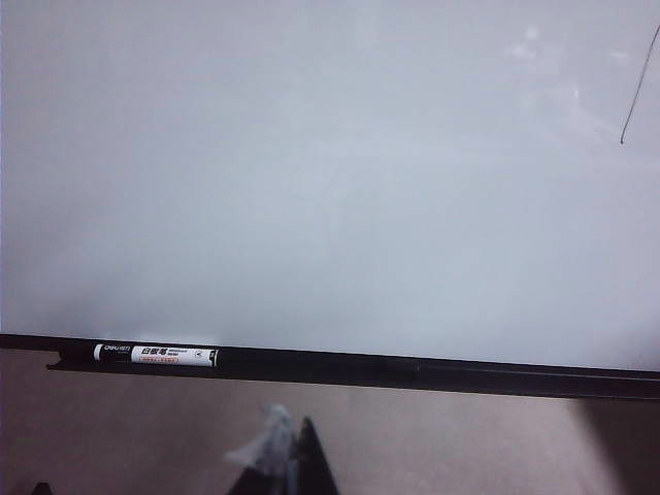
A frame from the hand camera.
Which is more close to camera, the spot at <347, 400> or the spot at <65, 474>?
the spot at <65, 474>

Work out how far the spot at <243, 339> is from the camera's viewpoint. Give it in metres.
0.46 metres

Tell me the distance from the viewpoint to the spot at <200, 426>. Give it in metres.
1.25 metres

